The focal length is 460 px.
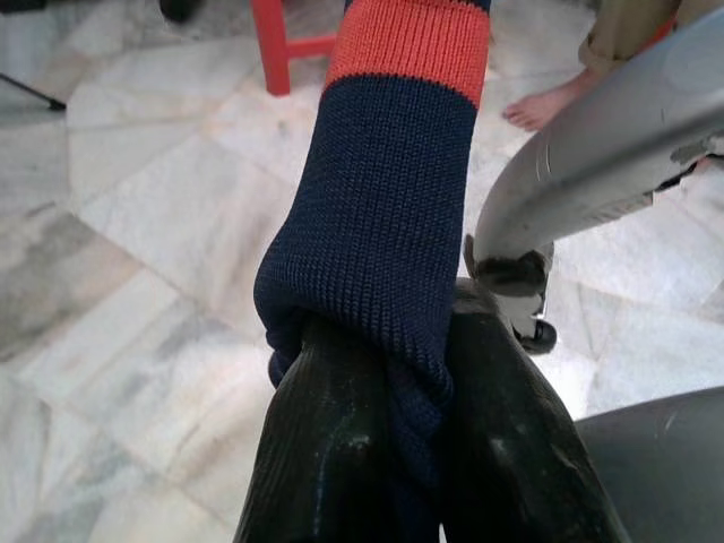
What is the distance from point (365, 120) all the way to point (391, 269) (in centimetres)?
2.8

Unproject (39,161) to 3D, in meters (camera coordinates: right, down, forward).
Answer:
(-0.725, -0.249, 1.010)

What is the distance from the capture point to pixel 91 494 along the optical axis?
30.02 inches

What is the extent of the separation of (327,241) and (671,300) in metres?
0.961

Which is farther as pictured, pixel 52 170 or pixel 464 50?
pixel 52 170

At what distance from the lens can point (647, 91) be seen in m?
0.269

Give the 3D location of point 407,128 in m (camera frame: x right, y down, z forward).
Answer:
(0.007, -0.024, 0.076)

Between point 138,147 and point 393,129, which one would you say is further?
point 138,147

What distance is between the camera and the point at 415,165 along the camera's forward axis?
0.244 ft

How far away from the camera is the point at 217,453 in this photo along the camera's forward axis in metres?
0.775

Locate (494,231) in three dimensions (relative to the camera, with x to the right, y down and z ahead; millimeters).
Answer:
(125, -40, 440)

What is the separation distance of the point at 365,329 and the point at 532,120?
40.98 inches

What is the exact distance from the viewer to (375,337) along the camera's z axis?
0.200ft

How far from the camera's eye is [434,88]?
0.263ft

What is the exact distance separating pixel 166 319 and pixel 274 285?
87.7 cm

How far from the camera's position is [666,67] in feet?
0.854

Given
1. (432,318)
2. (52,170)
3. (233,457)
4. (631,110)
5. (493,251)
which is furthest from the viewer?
(52,170)

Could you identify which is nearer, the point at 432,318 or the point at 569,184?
the point at 432,318

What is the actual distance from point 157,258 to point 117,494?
16.88 inches

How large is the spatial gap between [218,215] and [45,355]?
415 mm

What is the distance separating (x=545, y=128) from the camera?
347 mm

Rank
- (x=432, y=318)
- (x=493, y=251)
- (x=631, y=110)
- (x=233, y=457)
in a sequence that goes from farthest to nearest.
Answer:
(x=233, y=457), (x=493, y=251), (x=631, y=110), (x=432, y=318)

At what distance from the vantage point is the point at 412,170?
0.242 ft
